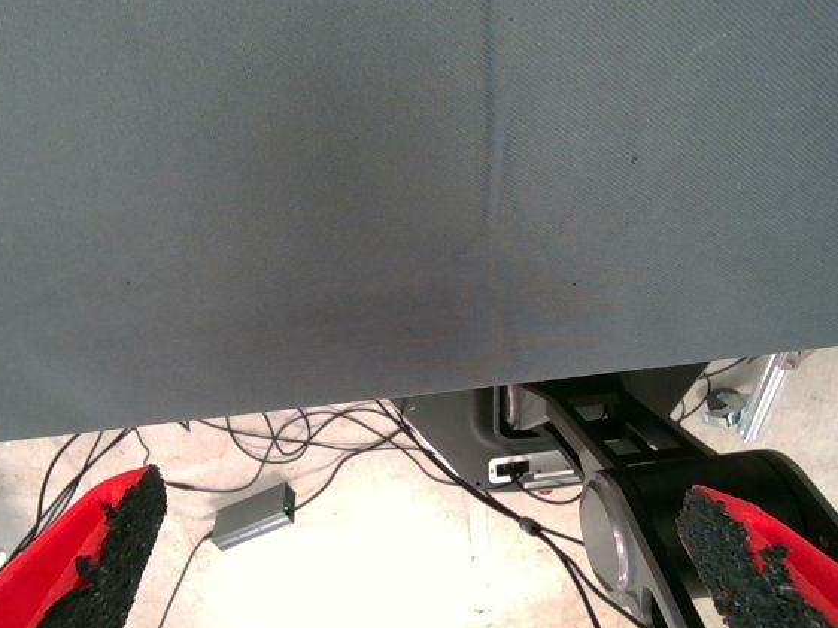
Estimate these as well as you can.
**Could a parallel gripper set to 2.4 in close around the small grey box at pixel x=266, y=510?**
No

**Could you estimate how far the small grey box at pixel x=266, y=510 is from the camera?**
137.9 cm

